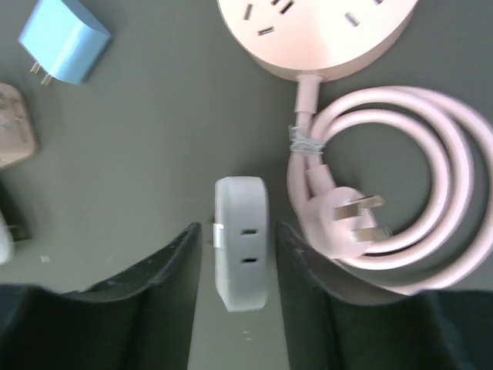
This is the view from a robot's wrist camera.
After applying np.flipud to the image, which would appear lower, the white charger or the pink round socket?
Answer: the pink round socket
Which direction, right or left, should a viewer glance to move from the pink round socket over to the white charger in this picture?
Answer: left
If this camera image were flipped horizontally twice, which side of the pink round socket would the white charger be on: left or right?
Answer: left
In pixel coordinates with the origin at the top-left and y increasing downward, which has the larger y value: the white charger or the pink round socket?
Answer: the white charger
